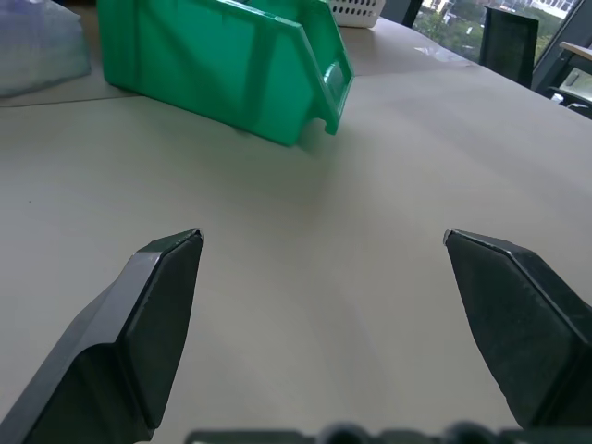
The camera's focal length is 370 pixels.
i need the depth for the point at <329, 288>
Tell me briefly.
Answer: Its depth is about 17.3 cm.
How far is the point at <172, 72> to the point at <384, 374>? Tell me briefly.
Answer: It comes to 22.6 cm.
Which one is more distant from the lens: the point at <220, 156> or the point at <543, 284>? Tell me briefly.
Answer: The farther one is the point at <220, 156>.
Which of the point at <384, 374> and the point at <172, 72> is at the front, depth-wise? Tell me briefly.
Answer: The point at <384, 374> is in front.
